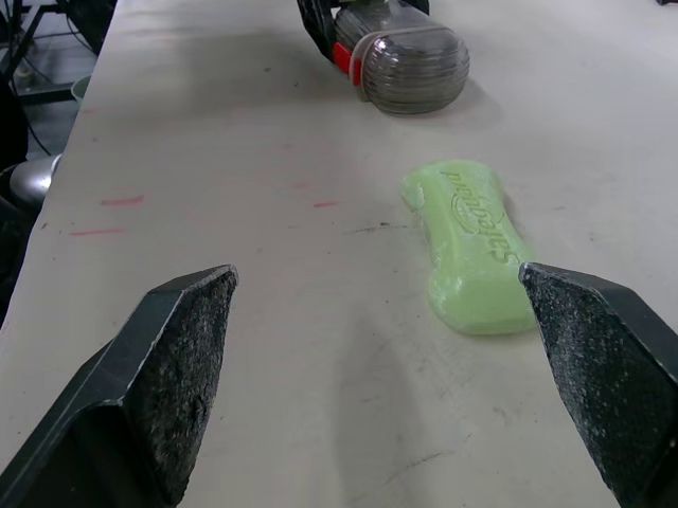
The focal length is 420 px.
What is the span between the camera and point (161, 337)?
0.065 metres

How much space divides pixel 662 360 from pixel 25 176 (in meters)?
0.443

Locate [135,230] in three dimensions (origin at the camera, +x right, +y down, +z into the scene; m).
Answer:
(-0.097, -0.012, 0.194)

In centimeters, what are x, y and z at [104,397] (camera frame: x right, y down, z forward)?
(-3.2, 2.0, 5.6)

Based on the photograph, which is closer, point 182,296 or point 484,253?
point 182,296

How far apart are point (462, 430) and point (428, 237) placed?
82 millimetres

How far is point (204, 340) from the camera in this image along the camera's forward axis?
0.082 metres

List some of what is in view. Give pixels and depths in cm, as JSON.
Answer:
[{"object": "bar", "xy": [476, 242], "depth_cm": 16.3}]

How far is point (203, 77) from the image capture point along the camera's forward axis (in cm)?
29.6

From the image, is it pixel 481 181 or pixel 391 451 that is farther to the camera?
pixel 481 181

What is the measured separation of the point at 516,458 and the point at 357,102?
23.3 centimetres

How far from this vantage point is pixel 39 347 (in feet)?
0.501

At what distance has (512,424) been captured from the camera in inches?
5.39

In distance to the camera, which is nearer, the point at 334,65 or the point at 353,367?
the point at 353,367

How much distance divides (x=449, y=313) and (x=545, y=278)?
0.214 ft

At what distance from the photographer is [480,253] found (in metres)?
0.160

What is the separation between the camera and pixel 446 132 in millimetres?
258

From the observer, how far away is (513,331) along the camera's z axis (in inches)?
6.08
